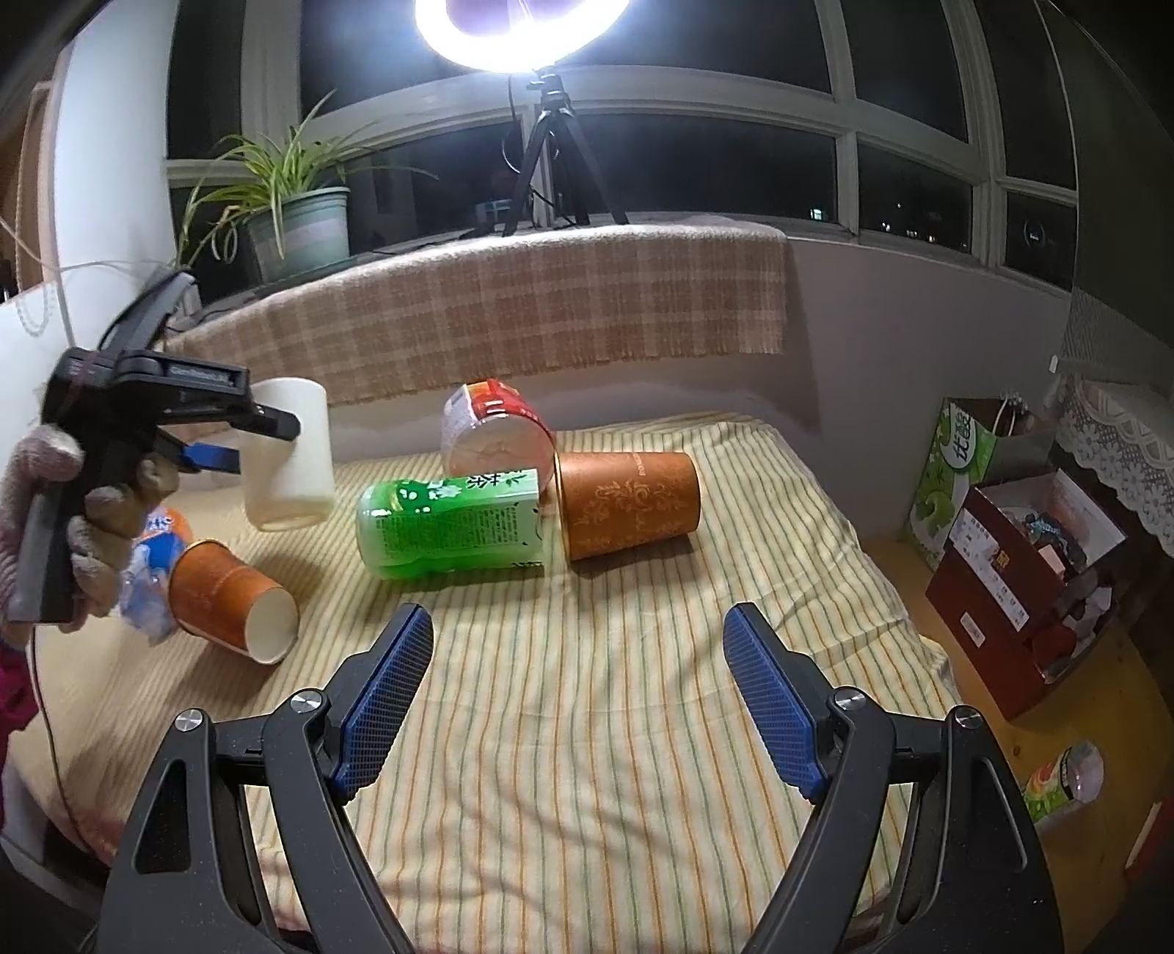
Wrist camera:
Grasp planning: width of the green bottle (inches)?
2.2 in
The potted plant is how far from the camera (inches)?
14.1 in
